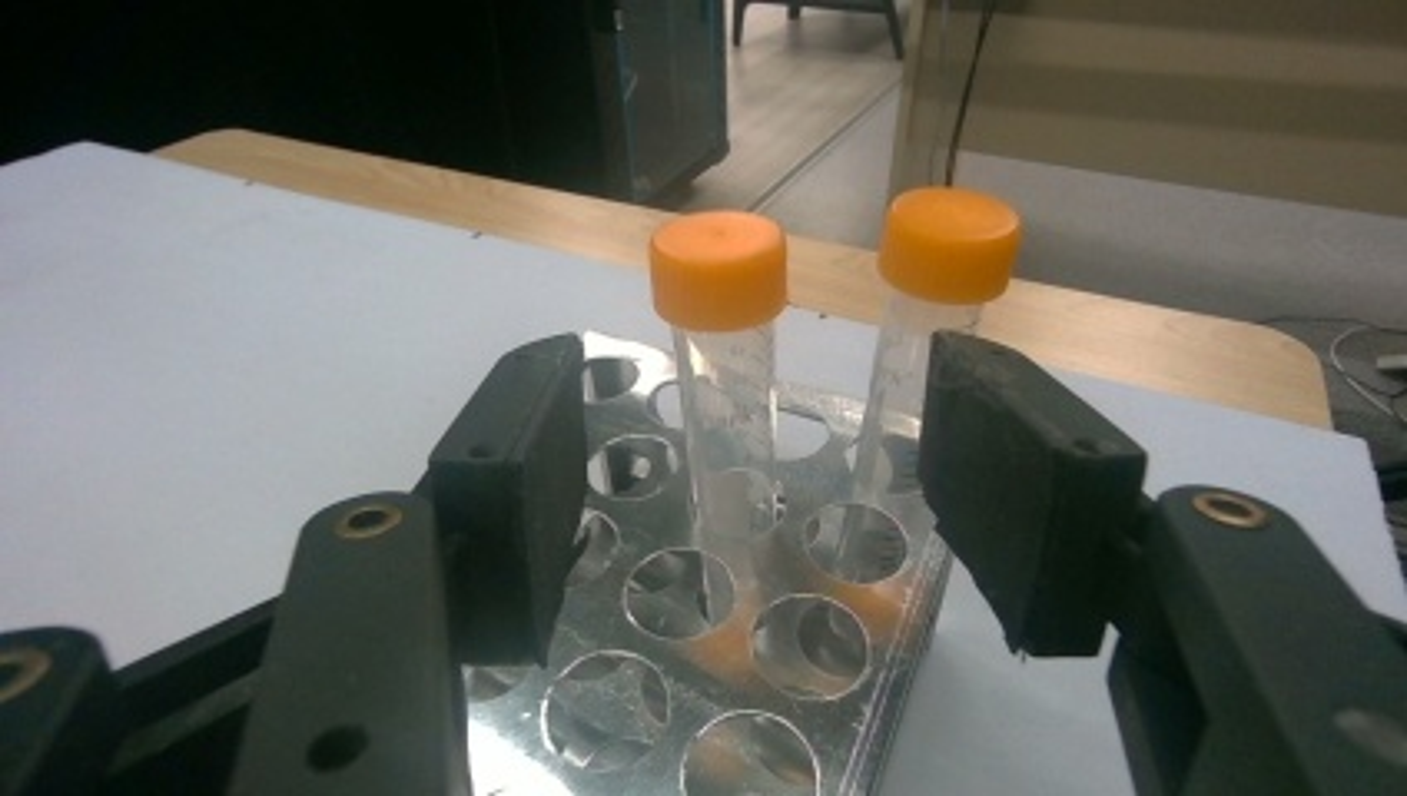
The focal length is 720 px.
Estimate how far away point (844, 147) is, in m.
2.34
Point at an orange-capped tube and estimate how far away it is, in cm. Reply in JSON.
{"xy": [715, 250], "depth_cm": 10.5}
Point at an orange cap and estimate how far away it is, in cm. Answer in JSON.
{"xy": [950, 243], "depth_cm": 10.9}
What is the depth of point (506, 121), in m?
1.41
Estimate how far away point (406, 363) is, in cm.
30.9
